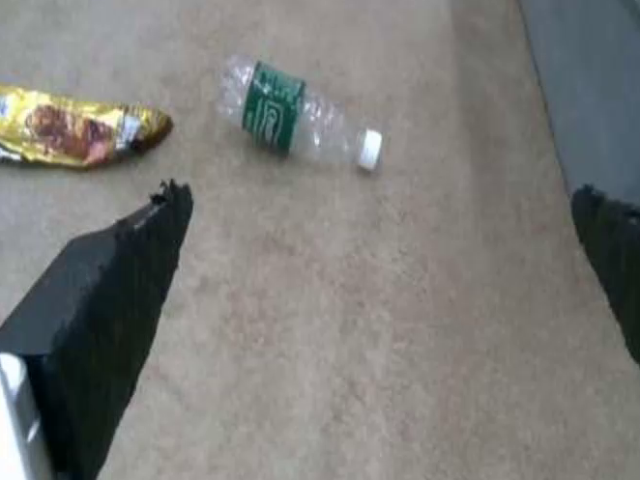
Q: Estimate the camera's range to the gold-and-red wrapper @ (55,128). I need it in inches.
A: 19.5 inches.
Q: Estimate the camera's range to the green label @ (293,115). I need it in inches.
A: 19.0 inches.
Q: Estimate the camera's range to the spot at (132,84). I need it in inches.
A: 22.1 inches.
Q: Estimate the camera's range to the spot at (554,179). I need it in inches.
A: 21.6 inches.
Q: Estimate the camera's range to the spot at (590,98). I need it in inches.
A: 19.3 inches.
